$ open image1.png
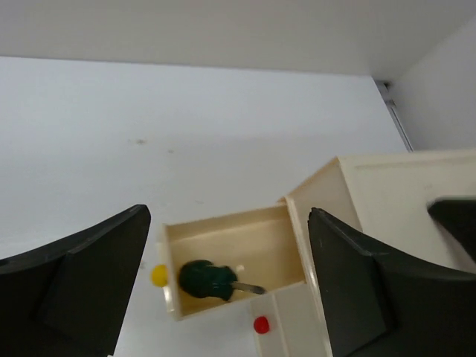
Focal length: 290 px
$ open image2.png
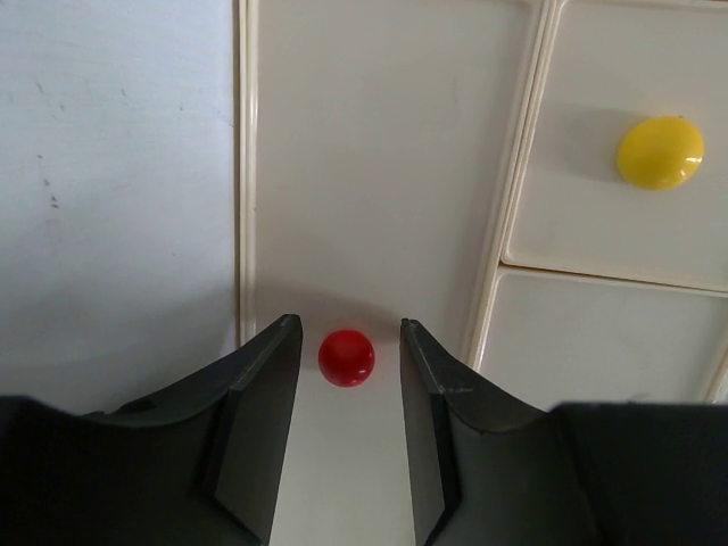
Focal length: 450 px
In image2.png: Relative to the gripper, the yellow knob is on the right.
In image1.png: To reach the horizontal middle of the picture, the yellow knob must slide right.
